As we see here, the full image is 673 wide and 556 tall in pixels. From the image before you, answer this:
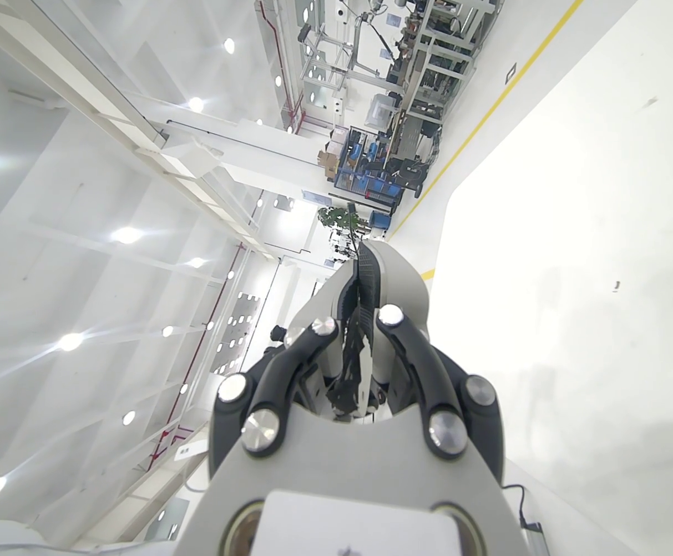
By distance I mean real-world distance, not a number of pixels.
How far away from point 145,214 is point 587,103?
6430mm

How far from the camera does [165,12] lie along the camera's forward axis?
12.779ft

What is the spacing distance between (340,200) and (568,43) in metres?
4.339

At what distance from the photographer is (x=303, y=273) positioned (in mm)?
7919

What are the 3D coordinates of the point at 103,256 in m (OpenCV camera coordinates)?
(-3.962, -0.405, 4.629)

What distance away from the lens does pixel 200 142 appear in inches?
181.49

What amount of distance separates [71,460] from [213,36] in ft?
26.859

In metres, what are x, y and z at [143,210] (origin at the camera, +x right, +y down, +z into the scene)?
(-3.726, -1.350, 5.089)

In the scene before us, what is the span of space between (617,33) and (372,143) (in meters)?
4.671

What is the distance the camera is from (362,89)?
15.808ft

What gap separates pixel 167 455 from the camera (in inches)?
269.69

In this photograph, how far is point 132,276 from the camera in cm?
519.1

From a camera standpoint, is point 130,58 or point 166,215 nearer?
point 130,58

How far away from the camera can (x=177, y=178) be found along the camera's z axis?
5.224 m

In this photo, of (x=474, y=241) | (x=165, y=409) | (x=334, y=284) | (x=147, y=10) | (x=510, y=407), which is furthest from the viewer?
(x=165, y=409)

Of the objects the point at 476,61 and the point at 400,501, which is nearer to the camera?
the point at 400,501

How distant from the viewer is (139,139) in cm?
424.4

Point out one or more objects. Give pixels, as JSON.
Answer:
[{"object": "black zip tie", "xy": [352, 215]}]
